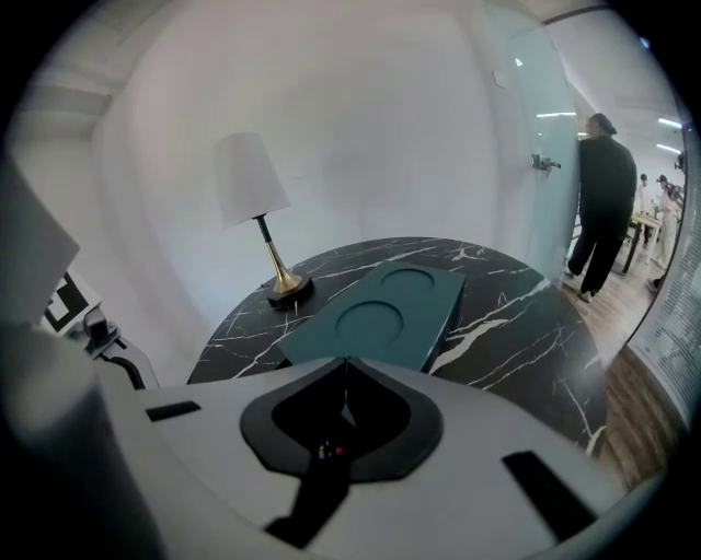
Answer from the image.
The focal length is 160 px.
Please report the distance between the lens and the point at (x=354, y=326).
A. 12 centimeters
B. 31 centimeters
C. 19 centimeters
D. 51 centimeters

C

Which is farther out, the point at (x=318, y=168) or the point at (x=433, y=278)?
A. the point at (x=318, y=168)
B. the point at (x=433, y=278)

A

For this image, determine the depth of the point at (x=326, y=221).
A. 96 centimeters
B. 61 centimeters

B

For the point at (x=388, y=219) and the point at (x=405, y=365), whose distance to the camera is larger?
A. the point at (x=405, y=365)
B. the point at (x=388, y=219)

B

